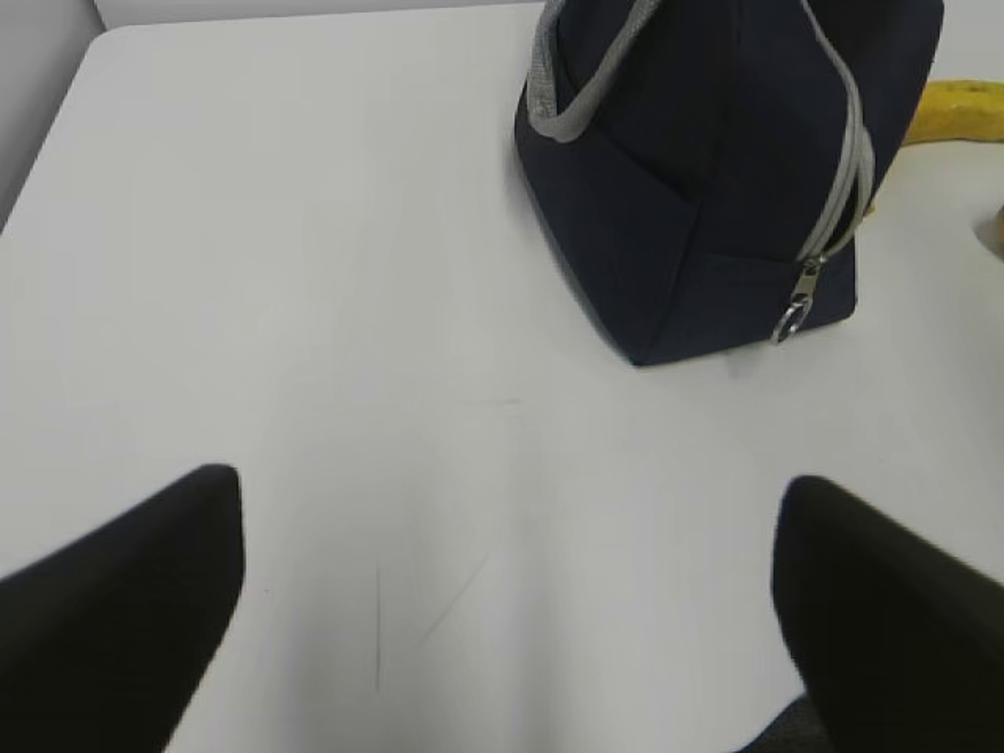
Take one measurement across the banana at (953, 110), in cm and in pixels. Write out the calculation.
Actual size ≈ 4.1 cm
Opposite edges: (952, 80), (954, 138)
Size in pixels = √((954 − 952)² + (138 − 80)²) = 58 px
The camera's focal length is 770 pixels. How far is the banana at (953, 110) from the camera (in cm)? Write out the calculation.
Distance = focal length × actual size ÷ size in pixels = 770 × 4.1 ÷ 58 = 54.4 cm
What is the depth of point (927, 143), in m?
0.56
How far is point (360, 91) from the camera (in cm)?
62.4
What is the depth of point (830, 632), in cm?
10.4
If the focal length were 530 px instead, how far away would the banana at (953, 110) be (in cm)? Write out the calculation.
Distance = focal length × actual size ÷ size in pixels = 530 × 4.1 ÷ 58 = 37.5 cm
